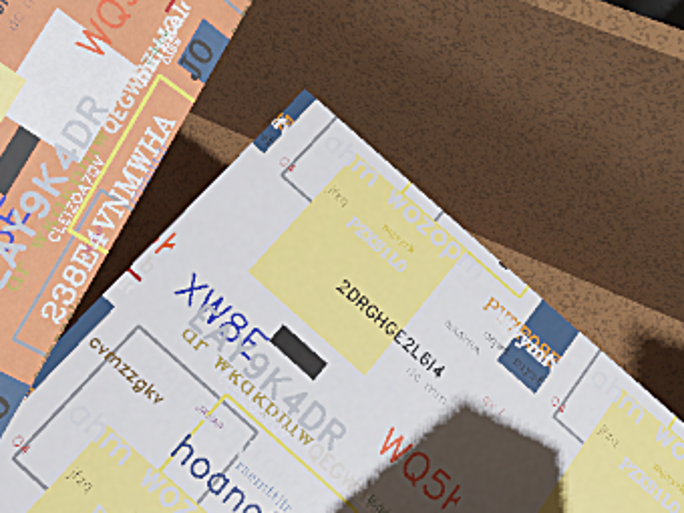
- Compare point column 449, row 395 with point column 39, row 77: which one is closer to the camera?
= point column 39, row 77
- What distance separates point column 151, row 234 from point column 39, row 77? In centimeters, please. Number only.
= 27.8
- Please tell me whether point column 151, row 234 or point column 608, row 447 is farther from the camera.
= point column 151, row 234
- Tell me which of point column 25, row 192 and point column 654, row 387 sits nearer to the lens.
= point column 25, row 192
